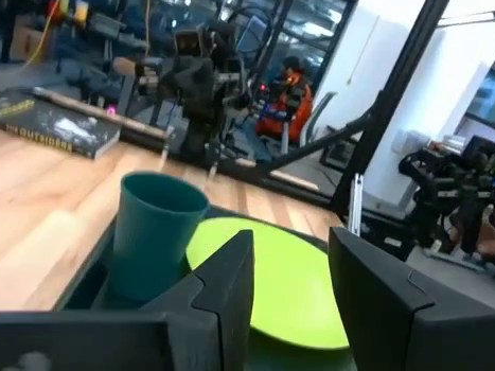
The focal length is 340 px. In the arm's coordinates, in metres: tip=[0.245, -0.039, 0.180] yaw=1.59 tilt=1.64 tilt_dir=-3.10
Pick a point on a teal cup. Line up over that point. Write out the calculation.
Teal cup: at (166, 195)
Where the gripper would land: below the picture
Error right in the picture ≈ -0.075 m
Error up in the picture ≈ 0.229 m
Picture right, in the arm's axes = (cos(yaw), sin(yaw)) = (cos(1.59), sin(1.59)) = (-0.019, 1.000)
Picture up, in the arm's axes = (-sin(yaw), cos(yaw)) = (-1.000, -0.019)
Move = error right * picture right + error up * picture up = -0.075 * (-0.019, 1.000) + 0.229 * (-1.000, -0.019) = (-0.228, -0.079) m
Goal = tip + move = (0.245, -0.039) + (-0.228, -0.079) = (0.017, -0.118) m
Length of the move = sqrt((-0.228)^2 + (-0.079)^2) = 0.241 m
Already lined up (within 0.02 m)? 0.241 >= 0.02, so no
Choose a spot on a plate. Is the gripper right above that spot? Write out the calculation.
Plate: at (296, 316)
Where the gripper would land: below the picture
Error right in the picture ≈ 0.105 m
Error up in the picture ≈ 0.234 m
Picture right, in the arm's axes = (cos(yaw), sin(yaw)) = (cos(1.59), sin(1.59)) = (-0.019, 1.000)
Picture up, in the arm's axes = (-sin(yaw), cos(yaw)) = (-1.000, -0.019)
Move = error right * picture right + error up * picture up = 0.105 * (-0.019, 1.000) + 0.234 * (-1.000, -0.019) = (-0.236, 0.101) m
Goal = tip + move = (0.245, -0.039) + (-0.236, 0.101) = (0.009, 0.062) m
Length of the move = sqrt((-0.236)^2 + 0.101^2) = 0.257 m
Lined up (within 0.02 m)? 0.257 >= 0.02, so no
